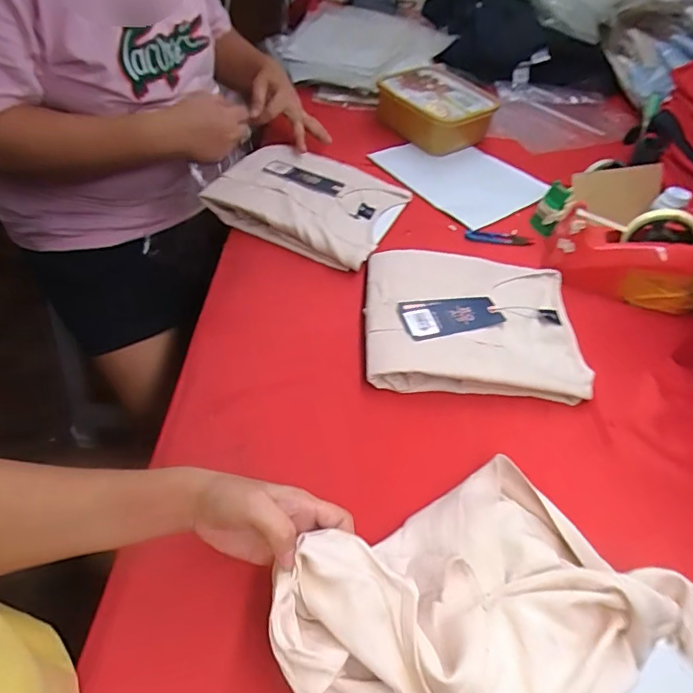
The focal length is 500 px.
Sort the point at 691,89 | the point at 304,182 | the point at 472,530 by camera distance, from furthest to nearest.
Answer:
1. the point at 691,89
2. the point at 304,182
3. the point at 472,530

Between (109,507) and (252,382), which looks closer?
(109,507)

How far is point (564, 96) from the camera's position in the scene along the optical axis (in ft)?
3.47

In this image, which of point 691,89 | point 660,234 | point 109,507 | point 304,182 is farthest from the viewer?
point 691,89

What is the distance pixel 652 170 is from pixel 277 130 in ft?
1.89

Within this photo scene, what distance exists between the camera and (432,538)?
41.0 cm

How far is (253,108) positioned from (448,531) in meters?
0.68

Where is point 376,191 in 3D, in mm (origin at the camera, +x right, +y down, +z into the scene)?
(46, -241, 773)

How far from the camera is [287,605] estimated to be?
340 mm

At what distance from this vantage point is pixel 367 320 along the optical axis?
58.5cm

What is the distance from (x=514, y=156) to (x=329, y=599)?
34.60 inches

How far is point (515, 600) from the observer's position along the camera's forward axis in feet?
1.16

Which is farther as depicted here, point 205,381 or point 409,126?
point 409,126

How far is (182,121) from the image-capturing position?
69.3 centimetres

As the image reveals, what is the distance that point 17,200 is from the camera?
74.3cm

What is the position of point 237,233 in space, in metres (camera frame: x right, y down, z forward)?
(-0.153, -0.158, 0.696)

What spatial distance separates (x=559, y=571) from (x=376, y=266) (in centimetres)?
40.8

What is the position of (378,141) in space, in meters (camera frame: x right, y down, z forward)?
(0.059, -0.371, 0.897)

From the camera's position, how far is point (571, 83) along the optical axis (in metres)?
1.13

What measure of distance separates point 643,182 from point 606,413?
1.294 feet

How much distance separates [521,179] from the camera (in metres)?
0.85

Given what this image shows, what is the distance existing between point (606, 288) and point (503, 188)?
28.4 centimetres
